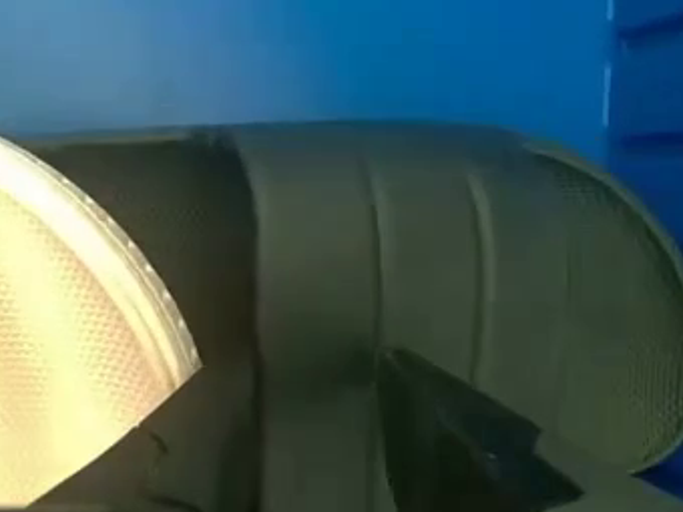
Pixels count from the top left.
Operator: Looking at this photo, what's the depth of the spot at (386, 306) (cm)?
Robot: Close to 12.3 cm.
Operator: depth from camera for the spot at (402, 482)
In cm, please.
Robot: Looks like 9.3 cm.
Operator: Please estimate how far the spot at (163, 231) lies from the spot at (386, 306). In cm, please.
Robot: roughly 4.3 cm
Operator: Along the optical axis, what's the offset from the spot at (479, 416) to the spot at (163, 231) (cm)?
Robot: Looks like 3.6 cm.
Operator: Estimate depth: the spot at (629, 458). In cm, please.
Robot: I'd say 16.2 cm.
Operator: how far is the spot at (479, 416) from the spot at (505, 472) in real life
In cm, please.
Robot: 1.3 cm
